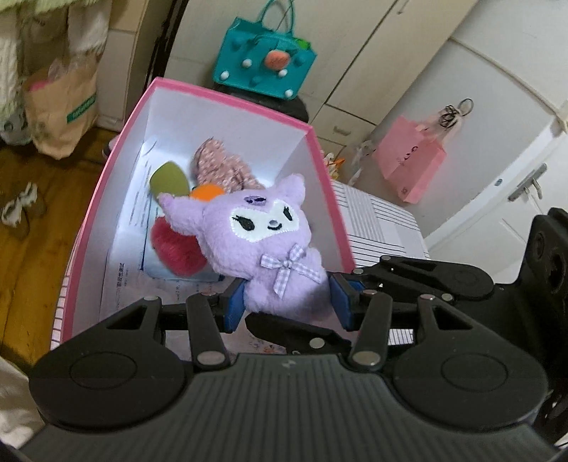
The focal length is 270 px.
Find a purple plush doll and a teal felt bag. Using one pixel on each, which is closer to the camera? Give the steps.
Purple plush doll: at (255, 236), depth ≈ 14.2 cm
Teal felt bag: at (259, 60), depth ≈ 68.9 cm
Comparison: 14.2 < 68.9
Answer: purple plush doll
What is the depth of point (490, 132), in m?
0.686
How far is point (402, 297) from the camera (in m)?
0.145
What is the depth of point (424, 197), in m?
0.934
